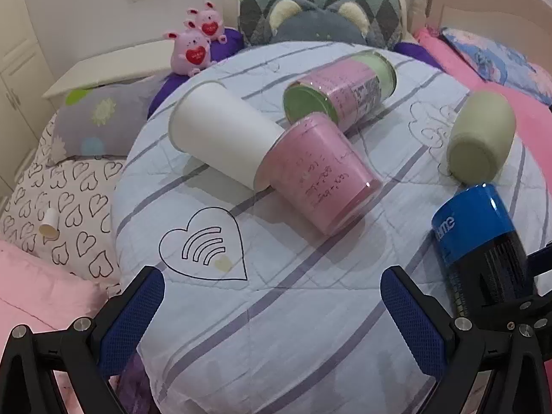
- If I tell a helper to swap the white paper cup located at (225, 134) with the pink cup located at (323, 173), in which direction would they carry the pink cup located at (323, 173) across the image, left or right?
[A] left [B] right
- A
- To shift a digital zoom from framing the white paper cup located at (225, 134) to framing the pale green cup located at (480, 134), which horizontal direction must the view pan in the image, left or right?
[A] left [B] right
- B
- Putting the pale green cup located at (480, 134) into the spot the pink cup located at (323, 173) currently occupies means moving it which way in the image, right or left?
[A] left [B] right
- A
